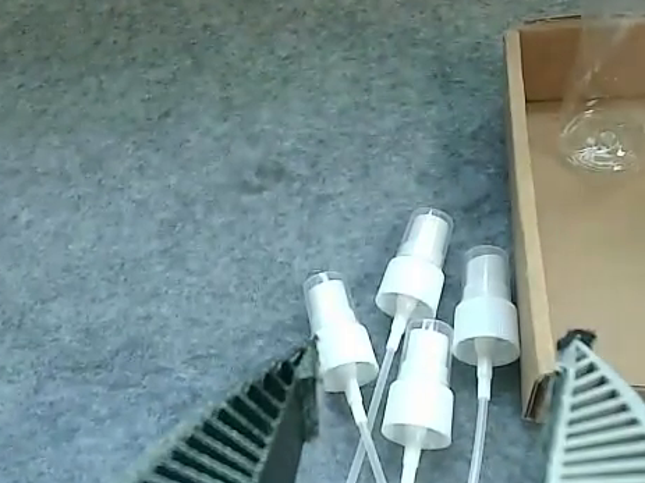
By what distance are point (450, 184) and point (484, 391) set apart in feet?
0.319

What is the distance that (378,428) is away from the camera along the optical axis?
21.8 cm

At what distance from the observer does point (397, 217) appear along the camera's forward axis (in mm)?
266

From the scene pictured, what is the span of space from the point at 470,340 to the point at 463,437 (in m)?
0.034

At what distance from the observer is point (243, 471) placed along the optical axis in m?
0.097

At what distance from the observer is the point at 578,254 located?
240mm

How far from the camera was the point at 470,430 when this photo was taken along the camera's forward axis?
0.698ft

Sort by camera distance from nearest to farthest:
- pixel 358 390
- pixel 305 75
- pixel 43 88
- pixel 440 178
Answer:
pixel 358 390 < pixel 440 178 < pixel 305 75 < pixel 43 88

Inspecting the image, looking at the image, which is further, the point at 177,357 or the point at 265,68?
the point at 265,68

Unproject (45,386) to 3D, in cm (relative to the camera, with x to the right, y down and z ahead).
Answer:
(-11.0, 5.8, 25.1)

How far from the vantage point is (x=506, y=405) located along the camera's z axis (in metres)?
0.215

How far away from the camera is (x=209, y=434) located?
0.333 feet

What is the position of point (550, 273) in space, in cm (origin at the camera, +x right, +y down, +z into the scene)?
(8.7, 1.2, 23.7)

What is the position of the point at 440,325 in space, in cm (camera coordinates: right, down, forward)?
(4.2, 3.0, 22.1)

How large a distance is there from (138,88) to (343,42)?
0.111 meters

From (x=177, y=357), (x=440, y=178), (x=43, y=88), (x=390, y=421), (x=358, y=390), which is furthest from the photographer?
(x=43, y=88)

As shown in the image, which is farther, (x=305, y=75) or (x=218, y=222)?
(x=305, y=75)

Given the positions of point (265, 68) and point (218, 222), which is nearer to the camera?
point (218, 222)

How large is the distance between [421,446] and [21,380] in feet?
0.531

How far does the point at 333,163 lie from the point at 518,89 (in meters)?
0.088

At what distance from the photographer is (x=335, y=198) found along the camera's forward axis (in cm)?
27.7

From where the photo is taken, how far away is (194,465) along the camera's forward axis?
0.094 m

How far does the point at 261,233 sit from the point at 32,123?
154 mm
